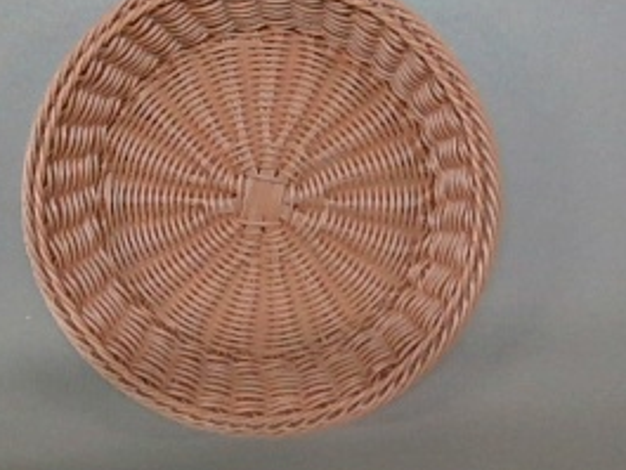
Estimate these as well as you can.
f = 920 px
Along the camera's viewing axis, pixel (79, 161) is 588 millimetres out.
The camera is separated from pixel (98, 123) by 589 millimetres.
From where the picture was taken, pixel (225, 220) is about 610 millimetres away.
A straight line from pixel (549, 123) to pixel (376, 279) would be 157 millimetres long.
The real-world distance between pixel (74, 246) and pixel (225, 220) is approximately 98 millimetres.
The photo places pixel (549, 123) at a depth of 615 millimetres.
